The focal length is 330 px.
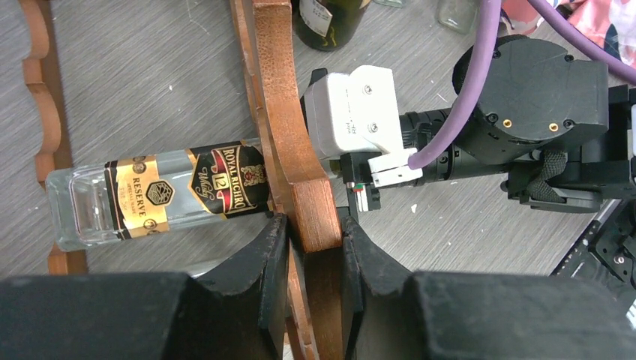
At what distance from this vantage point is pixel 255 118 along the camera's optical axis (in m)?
0.374

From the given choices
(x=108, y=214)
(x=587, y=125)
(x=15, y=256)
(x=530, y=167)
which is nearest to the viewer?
(x=587, y=125)

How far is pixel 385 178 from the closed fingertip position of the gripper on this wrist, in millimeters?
44

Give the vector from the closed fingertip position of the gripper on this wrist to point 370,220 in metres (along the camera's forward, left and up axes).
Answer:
(0.239, -0.065, -0.029)

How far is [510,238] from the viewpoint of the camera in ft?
1.368

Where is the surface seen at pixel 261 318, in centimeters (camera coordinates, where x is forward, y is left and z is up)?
(7.4, 1.3, -3.1)

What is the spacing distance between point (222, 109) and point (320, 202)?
299 millimetres

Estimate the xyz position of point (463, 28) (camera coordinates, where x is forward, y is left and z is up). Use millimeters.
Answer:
(443, -201, 211)

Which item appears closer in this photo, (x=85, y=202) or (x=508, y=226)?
(x=85, y=202)

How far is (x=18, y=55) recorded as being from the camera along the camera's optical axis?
34.6 centimetres

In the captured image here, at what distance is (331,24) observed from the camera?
34.8 centimetres

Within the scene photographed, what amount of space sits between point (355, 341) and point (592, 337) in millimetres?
50

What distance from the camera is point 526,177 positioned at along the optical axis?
0.749 ft

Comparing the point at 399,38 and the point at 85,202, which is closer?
the point at 85,202

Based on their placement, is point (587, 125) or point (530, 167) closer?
point (587, 125)

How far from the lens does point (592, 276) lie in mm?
428

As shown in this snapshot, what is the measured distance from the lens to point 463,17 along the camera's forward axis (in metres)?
0.446

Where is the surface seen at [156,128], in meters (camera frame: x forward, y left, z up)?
(0.361, 0.180, 0.060)

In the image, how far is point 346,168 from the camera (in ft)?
0.527

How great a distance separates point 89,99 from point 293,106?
0.329 meters

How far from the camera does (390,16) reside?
431 millimetres

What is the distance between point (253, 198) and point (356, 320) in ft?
0.736

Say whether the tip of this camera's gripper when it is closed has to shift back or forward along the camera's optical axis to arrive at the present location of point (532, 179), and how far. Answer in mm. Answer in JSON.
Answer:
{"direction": "forward", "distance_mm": 74}

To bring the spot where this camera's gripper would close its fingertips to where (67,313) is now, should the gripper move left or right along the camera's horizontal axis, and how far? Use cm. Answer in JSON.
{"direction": "left", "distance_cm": 2.3}

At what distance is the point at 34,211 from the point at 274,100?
34.1cm

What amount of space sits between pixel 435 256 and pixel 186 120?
1.103 feet

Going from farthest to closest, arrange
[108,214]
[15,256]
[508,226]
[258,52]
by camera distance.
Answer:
[508,226]
[15,256]
[108,214]
[258,52]
